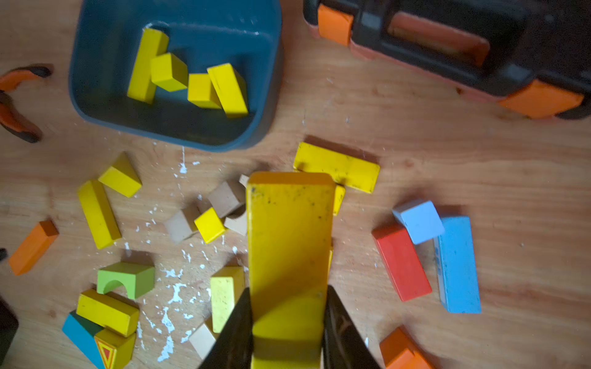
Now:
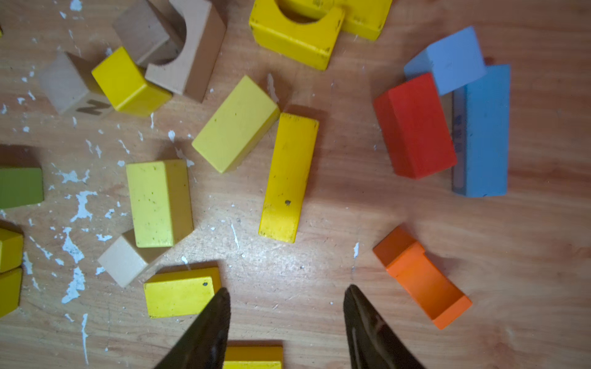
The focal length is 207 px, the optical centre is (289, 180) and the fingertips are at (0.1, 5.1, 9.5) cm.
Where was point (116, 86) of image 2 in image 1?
[207, 230]
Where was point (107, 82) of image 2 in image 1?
[202, 227]
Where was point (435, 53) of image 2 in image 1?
[407, 218]
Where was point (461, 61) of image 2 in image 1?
[426, 223]
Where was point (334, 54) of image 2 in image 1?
[342, 200]
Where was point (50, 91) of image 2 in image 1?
[170, 230]
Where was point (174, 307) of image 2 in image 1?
out of view
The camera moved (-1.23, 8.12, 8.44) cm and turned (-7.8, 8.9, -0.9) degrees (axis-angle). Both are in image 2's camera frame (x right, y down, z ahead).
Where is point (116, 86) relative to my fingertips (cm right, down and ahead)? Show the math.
Same point in image 1: (207, 230)
Lens distortion: small, but non-square pixels can throw off triangulation
Estimated depth ≈ 14.3 cm
Right of the camera ≈ -12.0 cm
Down from the camera ≈ -6.1 cm
From the fingertips = (right, down, depth) - fingertips = (-12.0, -6.1, 14.3) - (0.1, 5.1, 9.5) = (-12.1, -11.2, 4.8) cm
Would the fingertips close on that exact spot? no
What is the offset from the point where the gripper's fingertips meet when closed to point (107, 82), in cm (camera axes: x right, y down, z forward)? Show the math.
Same point in image 1: (202, 227)
Lens distortion: small, but non-square pixels can throw off triangulation
Estimated depth ≈ 14.3 cm
Right of the camera ≈ -12.6 cm
Down from the camera ≈ -6.3 cm
From the fingertips = (right, down, depth) - fingertips = (-12.6, -6.3, 14.3) - (0.1, 5.1, 9.5) = (-12.7, -11.4, 4.8) cm
Would the fingertips close on that exact spot? no
